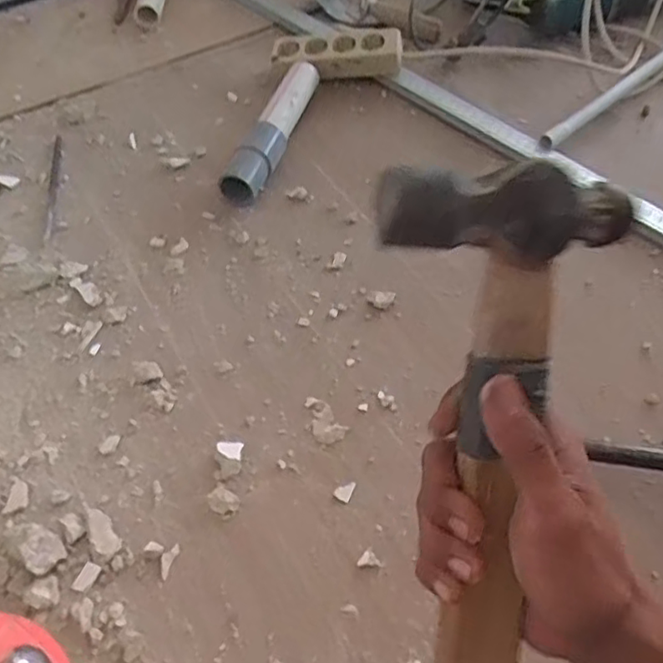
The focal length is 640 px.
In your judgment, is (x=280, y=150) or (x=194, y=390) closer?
(x=194, y=390)

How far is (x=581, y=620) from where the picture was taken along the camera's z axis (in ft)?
0.85

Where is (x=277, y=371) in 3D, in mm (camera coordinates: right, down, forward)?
(-59, 44, 704)

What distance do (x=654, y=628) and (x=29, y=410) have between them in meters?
0.61

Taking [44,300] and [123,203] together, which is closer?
[44,300]

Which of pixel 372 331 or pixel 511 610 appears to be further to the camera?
pixel 372 331

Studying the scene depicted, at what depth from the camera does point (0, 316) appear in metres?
0.75

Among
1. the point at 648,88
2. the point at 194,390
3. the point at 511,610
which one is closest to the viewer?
the point at 511,610

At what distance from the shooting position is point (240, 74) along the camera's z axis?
1024mm

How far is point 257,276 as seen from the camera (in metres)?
0.79

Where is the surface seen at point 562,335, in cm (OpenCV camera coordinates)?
(25.9, 0.4, 71.8)

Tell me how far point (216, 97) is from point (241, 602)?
2.499 ft

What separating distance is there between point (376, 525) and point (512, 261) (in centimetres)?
40.0

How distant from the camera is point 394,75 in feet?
3.14

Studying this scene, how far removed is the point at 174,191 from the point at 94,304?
0.668 ft

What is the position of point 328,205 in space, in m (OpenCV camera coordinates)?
(-0.004, -0.167, 0.848)

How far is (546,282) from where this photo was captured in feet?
0.87

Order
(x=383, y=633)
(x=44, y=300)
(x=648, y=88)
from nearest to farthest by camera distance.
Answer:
(x=383, y=633), (x=44, y=300), (x=648, y=88)

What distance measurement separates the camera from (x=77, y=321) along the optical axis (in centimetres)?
74.5

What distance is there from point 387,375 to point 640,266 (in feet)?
1.12

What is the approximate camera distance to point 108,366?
0.71 metres

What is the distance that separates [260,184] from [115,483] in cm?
42.4

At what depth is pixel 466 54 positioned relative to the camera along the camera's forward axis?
967mm
